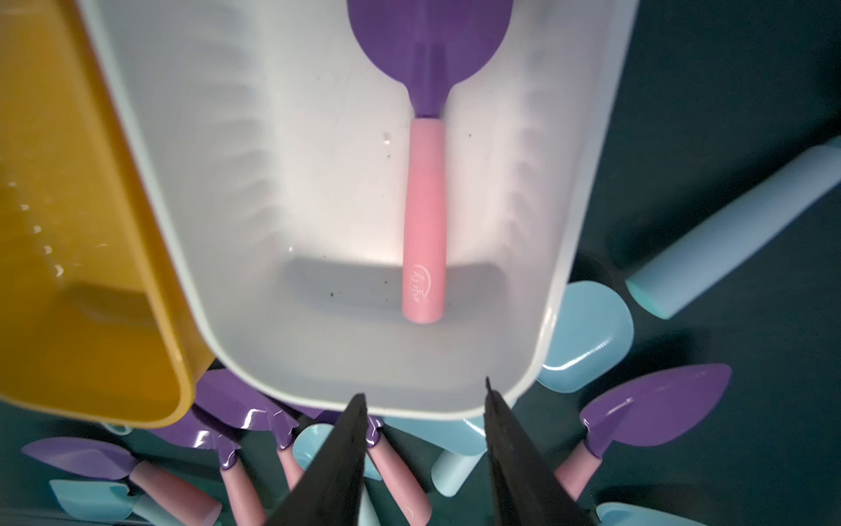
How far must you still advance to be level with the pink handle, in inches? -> roughly 3.1 in
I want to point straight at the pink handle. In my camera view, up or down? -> up
